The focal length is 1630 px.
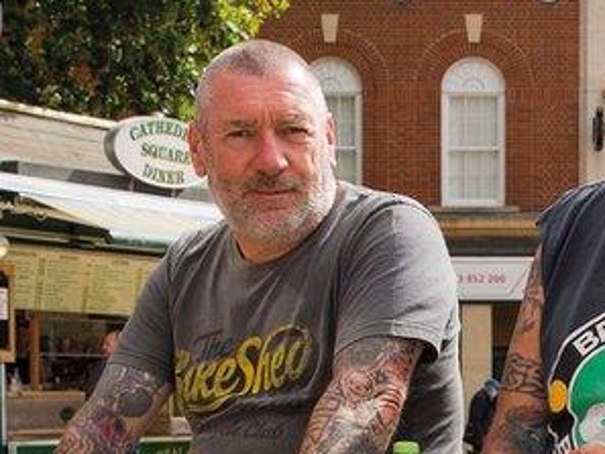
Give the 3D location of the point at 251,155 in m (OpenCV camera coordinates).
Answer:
(-0.10, -0.14, 3.22)

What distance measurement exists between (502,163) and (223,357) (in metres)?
23.3

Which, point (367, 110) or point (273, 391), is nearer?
point (273, 391)

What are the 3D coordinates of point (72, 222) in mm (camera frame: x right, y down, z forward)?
(-1980, -29, 14330)

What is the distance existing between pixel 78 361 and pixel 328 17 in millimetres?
12761

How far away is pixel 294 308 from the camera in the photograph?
10.5ft

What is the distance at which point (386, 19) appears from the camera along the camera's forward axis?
2656 cm

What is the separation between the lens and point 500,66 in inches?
1042

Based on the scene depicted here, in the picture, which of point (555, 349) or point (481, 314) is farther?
point (481, 314)

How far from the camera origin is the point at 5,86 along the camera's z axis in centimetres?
1860

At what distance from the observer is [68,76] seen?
62.5 ft

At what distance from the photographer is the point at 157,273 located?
356cm

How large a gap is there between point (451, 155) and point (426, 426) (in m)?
23.3

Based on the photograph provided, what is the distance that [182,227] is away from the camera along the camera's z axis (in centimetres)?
1507

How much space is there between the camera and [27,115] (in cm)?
1448

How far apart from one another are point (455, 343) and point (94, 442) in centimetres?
76

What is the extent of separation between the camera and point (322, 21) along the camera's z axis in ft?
87.2

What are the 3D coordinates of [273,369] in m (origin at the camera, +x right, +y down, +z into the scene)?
(-0.06, 0.28, 3.20)

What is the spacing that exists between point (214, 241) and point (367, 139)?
22939 mm

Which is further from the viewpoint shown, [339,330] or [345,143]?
[345,143]

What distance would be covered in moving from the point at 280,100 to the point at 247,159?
0.43ft
